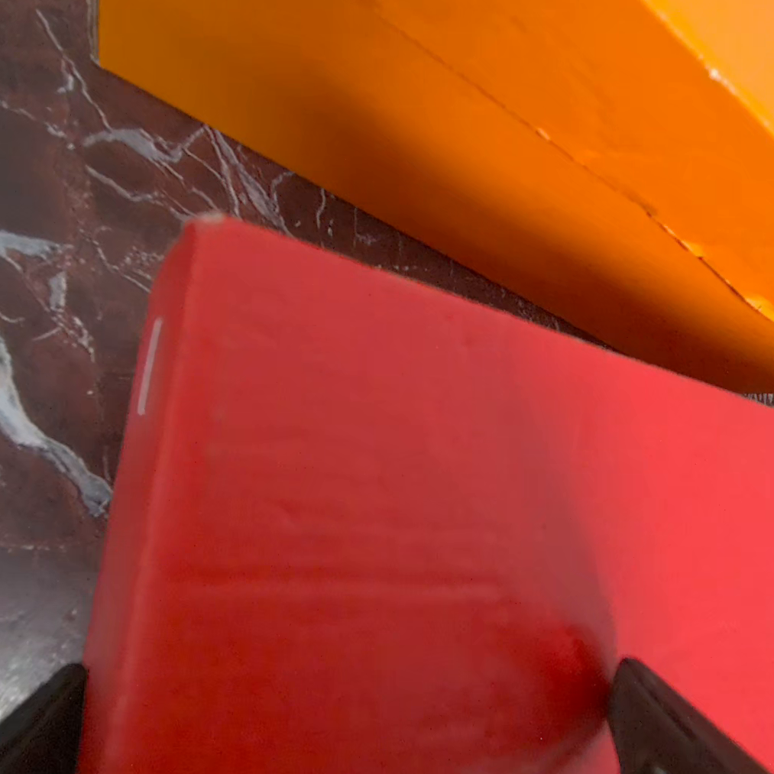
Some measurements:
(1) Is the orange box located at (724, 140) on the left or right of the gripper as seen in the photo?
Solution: right
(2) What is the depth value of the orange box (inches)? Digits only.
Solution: 4.6
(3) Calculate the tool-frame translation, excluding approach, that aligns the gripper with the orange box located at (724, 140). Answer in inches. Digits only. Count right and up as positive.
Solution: [3.4, 3.3]
